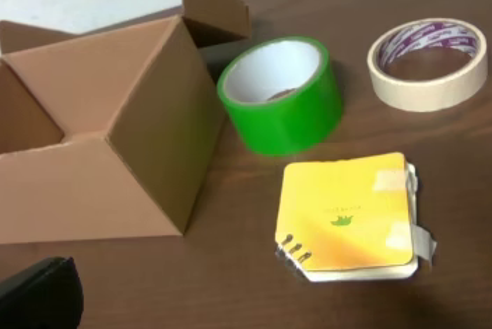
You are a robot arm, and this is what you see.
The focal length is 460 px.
<question>lateral offset of the yellow notepad from the gripper fingers?</question>
<answer>33 millimeters right.</answer>
<question>What's the lateral misalignment of the box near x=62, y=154 relative to the jaws?</question>
<answer>136 millimeters left.</answer>
<question>The box — how far ahead of the fingertips along the approach axis?</question>
<answer>Approximately 161 millimeters.</answer>
